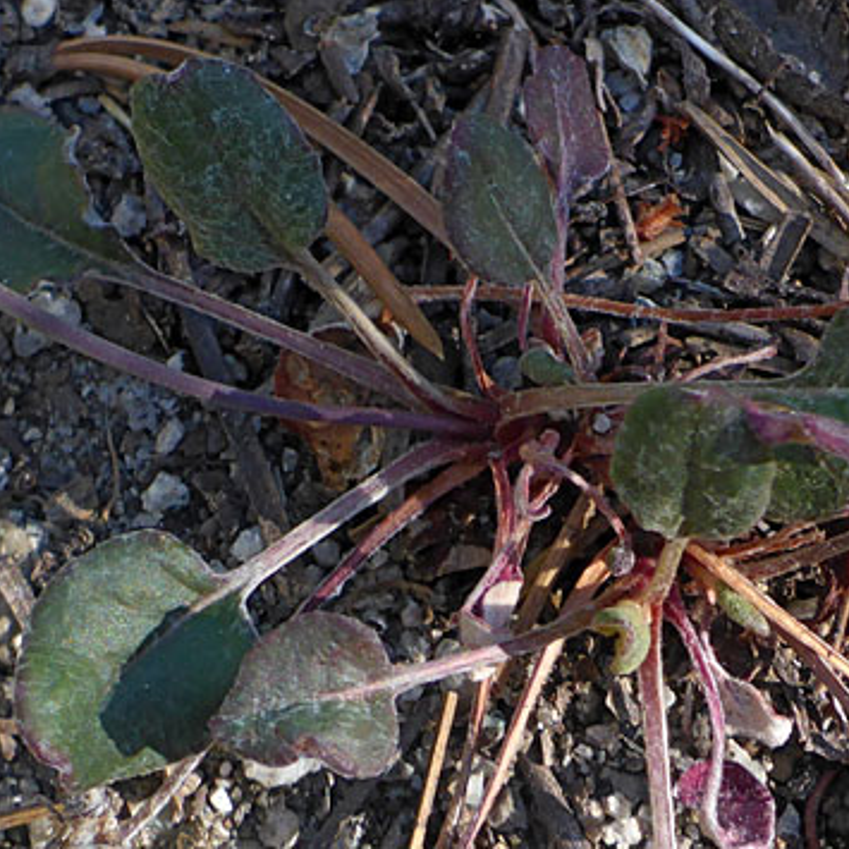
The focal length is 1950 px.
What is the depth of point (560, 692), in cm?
16.7
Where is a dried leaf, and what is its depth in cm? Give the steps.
Location: (321, 436)
Edge pixels: (285, 352), (359, 477)
Size in pixels = √((359 - 285)² + (477 - 352)²) = 145 px
True size ≈ 1.3 cm
Depth = focal length × true size / size in pixels = 1950 × 1.3 / 145 = 17.5 cm
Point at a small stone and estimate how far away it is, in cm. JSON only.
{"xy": [281, 773], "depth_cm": 16.4}
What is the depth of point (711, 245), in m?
0.18
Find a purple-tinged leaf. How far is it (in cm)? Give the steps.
Location: (99, 651)
Edge pixels: (53, 766), (149, 532)
Size in pixels = √((149 - 53)² + (766 - 532)²) = 253 px
True size ≈ 2.0 cm
Depth = focal length × true size / size in pixels = 1950 × 2.0 / 253 = 15.4 cm
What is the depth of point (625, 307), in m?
0.17
